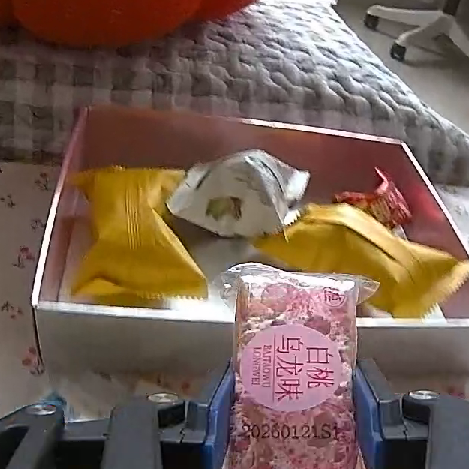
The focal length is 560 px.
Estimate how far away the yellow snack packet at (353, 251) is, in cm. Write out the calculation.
Actual size ≈ 10.4 cm
Endpoints: (293, 223), (448, 296)
Size in pixels = √((448 − 293)² + (296 − 223)²) = 171 px
Distance from the camera = focal length × actual size / size in pixels = 560 × 10.4 / 171 = 34.1 cm
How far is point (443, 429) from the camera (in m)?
0.09
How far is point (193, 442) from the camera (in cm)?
10.1
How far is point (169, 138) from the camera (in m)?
0.41
